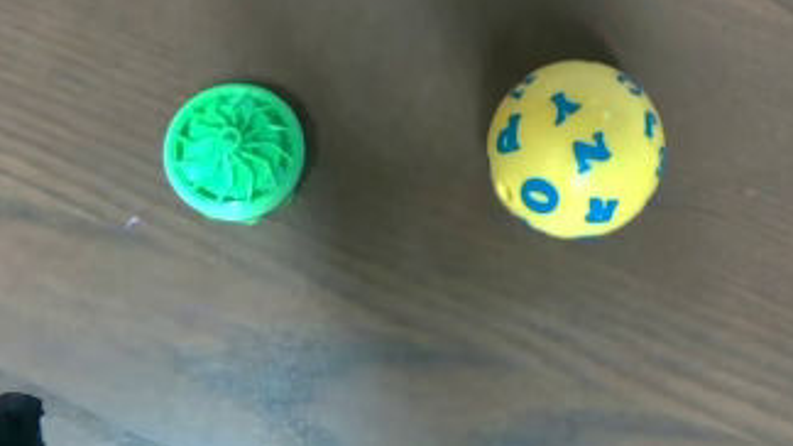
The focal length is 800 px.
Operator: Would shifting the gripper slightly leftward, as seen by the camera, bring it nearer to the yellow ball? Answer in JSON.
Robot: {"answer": "no"}
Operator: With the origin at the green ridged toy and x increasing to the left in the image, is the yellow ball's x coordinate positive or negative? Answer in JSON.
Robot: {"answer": "negative"}
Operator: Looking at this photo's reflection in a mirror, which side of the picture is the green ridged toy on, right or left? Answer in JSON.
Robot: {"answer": "right"}
